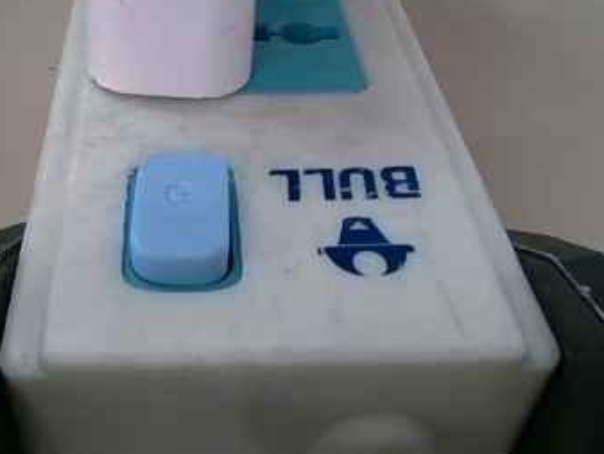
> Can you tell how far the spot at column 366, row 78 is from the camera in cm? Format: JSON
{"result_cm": 10.1}
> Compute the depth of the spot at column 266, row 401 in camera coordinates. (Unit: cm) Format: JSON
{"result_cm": 7.1}
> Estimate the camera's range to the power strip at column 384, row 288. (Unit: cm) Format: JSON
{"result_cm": 7.6}
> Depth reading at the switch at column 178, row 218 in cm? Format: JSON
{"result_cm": 7.4}
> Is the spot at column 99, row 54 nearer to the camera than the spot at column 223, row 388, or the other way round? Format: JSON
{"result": "spot at column 223, row 388"}
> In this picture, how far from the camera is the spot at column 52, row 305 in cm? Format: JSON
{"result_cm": 6.9}
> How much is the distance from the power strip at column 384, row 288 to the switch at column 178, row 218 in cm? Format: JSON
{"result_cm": 2.3}
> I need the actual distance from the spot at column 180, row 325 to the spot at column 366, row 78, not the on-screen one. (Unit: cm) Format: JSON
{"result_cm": 4.9}
